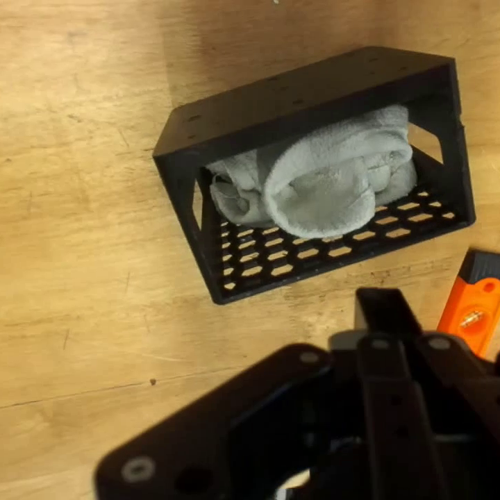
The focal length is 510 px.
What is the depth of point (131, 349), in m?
0.403
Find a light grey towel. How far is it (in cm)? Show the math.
Pixel: (309, 185)
Edges: (224, 215), (411, 155)
Span in the image = √((411 - 224)² + (215 - 155)²) = 196 px
Physical span ≈ 10.8 cm
Depth = focal length · physical span / span in the image = 510 · 10.8 / 196 = 28.1 cm
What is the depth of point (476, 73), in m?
0.349
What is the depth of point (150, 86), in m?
0.325
